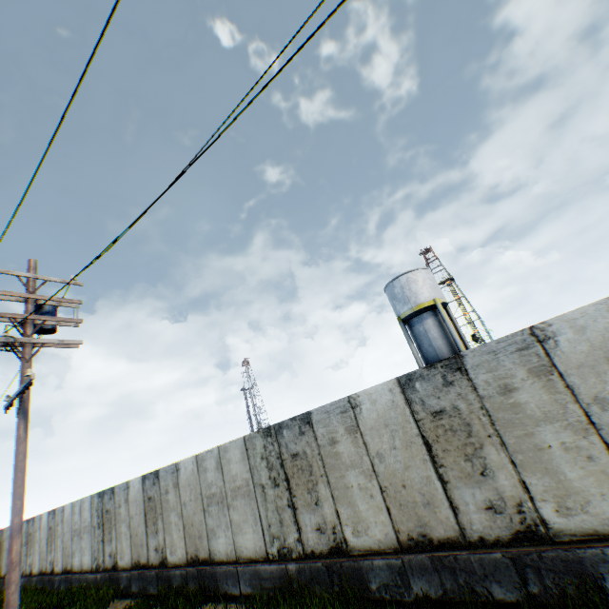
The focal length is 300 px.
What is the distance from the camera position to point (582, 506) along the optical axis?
4.35 m

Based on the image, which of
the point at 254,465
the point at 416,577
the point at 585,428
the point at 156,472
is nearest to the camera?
the point at 585,428

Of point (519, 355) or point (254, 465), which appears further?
point (254, 465)

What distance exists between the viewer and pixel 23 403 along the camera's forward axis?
712cm

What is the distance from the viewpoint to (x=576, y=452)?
4.47 metres

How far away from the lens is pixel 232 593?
802cm

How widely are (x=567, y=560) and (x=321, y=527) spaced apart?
4375 millimetres

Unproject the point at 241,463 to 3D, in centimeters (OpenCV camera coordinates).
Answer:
(-178, 448, 856)

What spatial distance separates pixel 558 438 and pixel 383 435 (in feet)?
9.25

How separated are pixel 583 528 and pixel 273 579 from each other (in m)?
6.54

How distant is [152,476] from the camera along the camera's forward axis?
11.2 metres

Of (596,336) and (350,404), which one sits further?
(350,404)

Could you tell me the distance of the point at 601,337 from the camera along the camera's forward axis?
176 inches

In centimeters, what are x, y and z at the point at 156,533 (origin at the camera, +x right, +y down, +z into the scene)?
(-513, 793, 1055)

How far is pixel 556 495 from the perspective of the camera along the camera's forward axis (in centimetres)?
453

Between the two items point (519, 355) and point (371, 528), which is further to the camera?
point (371, 528)

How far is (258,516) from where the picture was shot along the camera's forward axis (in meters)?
7.92

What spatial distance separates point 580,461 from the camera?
14.5 feet

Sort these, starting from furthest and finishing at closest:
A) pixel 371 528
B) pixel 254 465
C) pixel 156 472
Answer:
1. pixel 156 472
2. pixel 254 465
3. pixel 371 528

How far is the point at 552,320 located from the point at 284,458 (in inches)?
252

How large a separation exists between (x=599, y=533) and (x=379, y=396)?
11.6 ft

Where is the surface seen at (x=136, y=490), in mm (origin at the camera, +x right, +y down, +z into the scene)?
(-6481, 7179, 11750)

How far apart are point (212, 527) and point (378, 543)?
5.36 m
